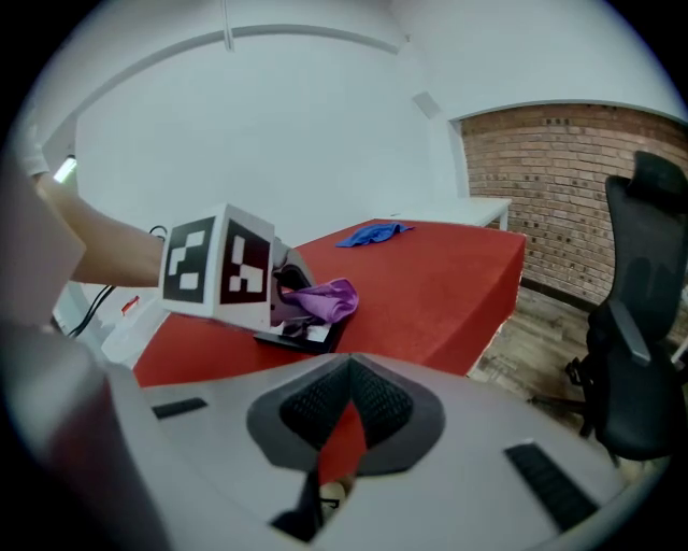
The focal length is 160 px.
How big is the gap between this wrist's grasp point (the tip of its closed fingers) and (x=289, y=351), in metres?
0.160

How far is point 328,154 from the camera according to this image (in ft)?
2.492

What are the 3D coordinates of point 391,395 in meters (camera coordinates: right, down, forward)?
(0.022, 0.060, 0.067)

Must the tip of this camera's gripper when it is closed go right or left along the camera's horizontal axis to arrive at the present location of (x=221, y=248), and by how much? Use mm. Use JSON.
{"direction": "left", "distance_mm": 63}

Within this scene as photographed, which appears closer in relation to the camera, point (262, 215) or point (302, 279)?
point (302, 279)

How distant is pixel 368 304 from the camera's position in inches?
11.42

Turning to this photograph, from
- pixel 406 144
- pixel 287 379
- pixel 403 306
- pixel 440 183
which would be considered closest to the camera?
pixel 287 379

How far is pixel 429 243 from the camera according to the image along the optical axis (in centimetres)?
45.9

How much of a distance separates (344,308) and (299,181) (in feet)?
2.473

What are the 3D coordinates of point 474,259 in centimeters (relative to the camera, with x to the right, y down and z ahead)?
(29.9, -3.1, 32.2)

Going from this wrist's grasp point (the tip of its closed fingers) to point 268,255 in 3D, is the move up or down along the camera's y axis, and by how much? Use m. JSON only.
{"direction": "up", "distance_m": 0.068}

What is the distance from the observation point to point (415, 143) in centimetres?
100.4

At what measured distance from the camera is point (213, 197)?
569 mm

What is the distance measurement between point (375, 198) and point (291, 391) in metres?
1.072

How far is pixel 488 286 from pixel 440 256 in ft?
0.508

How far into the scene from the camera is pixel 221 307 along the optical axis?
7.4cm

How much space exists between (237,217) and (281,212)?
74.6 cm

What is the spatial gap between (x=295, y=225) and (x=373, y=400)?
0.831 metres

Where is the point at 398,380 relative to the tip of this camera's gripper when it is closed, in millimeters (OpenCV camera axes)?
(32, -1, -38)

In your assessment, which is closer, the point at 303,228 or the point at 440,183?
the point at 303,228

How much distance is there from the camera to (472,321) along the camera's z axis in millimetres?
198

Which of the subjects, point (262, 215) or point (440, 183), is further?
point (440, 183)

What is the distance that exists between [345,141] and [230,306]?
1.039 meters

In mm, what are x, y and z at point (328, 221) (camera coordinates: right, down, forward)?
(-102, -288, 870)

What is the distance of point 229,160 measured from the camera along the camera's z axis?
554 mm

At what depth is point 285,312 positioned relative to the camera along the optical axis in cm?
19.3

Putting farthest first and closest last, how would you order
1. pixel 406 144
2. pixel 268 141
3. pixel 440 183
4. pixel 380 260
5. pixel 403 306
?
1. pixel 440 183
2. pixel 406 144
3. pixel 268 141
4. pixel 380 260
5. pixel 403 306
